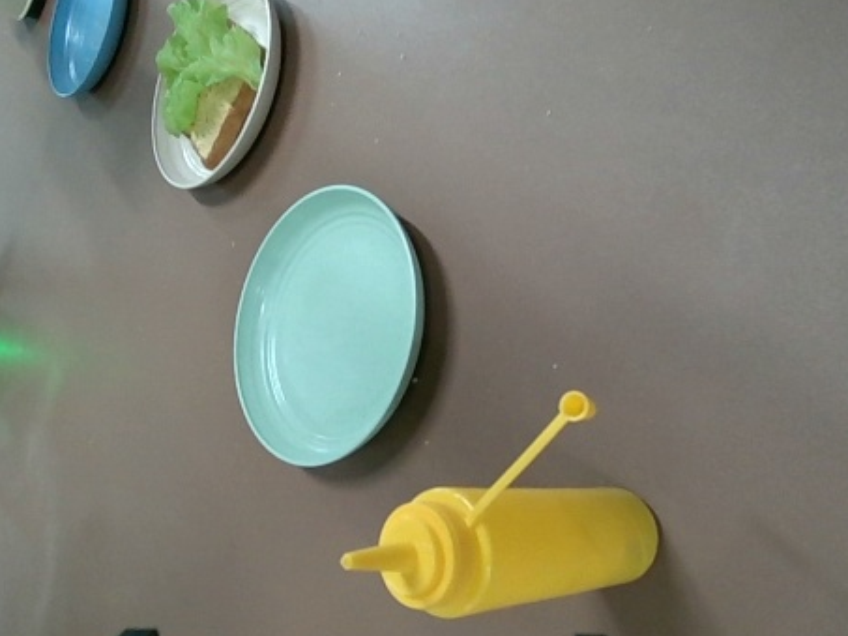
the move from the plate at (x=330, y=315) to the yellow squeeze bottle at (x=463, y=552) in camera left/right, up/down, forward/back?
(A) 8 cm to the right, 11 cm down and 28 cm back
(B) 8 cm to the left, 11 cm down and 28 cm back
(C) 8 cm to the left, 11 cm up and 28 cm back
(D) 8 cm to the right, 11 cm up and 28 cm back

A

Looking at the picture, is the yellow squeeze bottle down or up from the bread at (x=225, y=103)? Just say which.
(A) down
(B) up

A

Does the lettuce have to move farther from or closer to the camera to get to the yellow squeeze bottle?
(A) closer
(B) farther

A

From the lettuce, which vertical direction in the image leads to the plate at (x=330, y=315)? Pick up or down.
(A) down
(B) up

A

